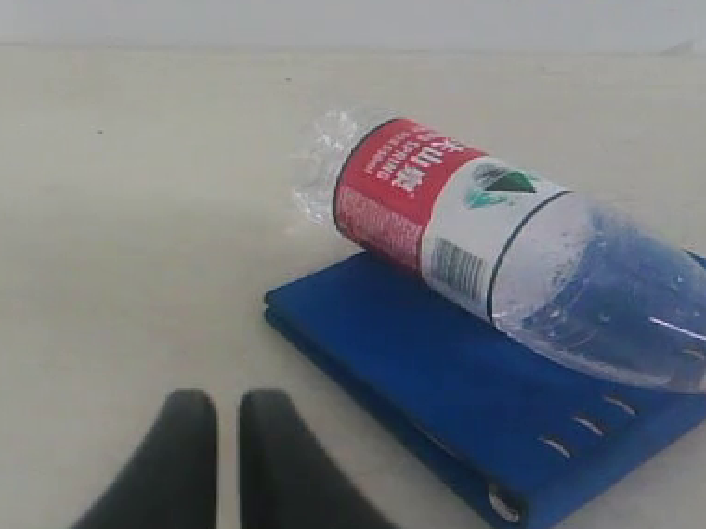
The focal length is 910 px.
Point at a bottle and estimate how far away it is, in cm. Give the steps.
Location: (526, 253)
Endpoints: (521, 342), (592, 201)
Size in pixels = sqrt((592 - 521)^2 + (342 - 201)^2) = 158 px
True size ≈ 5.3 cm
Distance = focal length * true size / size in pixels = 910 * 5.3 / 158 = 30.5 cm
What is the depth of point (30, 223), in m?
0.486
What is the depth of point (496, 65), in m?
0.693
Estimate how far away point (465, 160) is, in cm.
33.2
